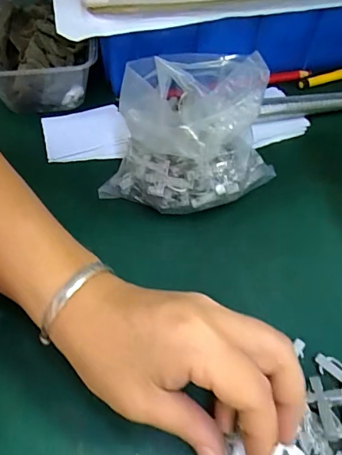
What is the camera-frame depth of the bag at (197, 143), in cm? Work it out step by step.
Edge pixels: (110, 177), (274, 177)
True size across the view ~ 12.3 cm
Size in the image = 274 - 110 = 164 px
Focal length ~ 430 px
Distance = focal length * true size / size in the image = 430 * 12.3 / 164 = 32.2 cm
